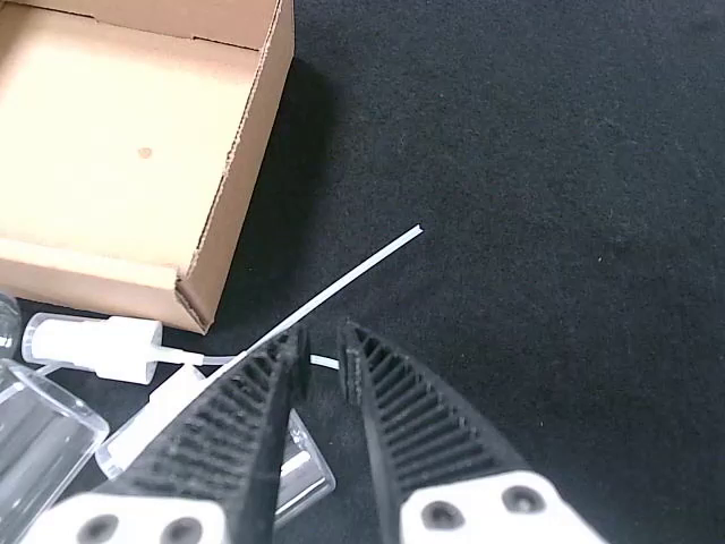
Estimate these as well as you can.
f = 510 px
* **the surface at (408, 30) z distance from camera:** 266 millimetres.
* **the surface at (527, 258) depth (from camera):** 219 millimetres.
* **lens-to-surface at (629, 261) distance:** 221 millimetres.
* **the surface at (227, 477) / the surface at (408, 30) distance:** 244 millimetres.
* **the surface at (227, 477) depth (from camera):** 85 millimetres.
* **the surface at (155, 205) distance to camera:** 217 millimetres.
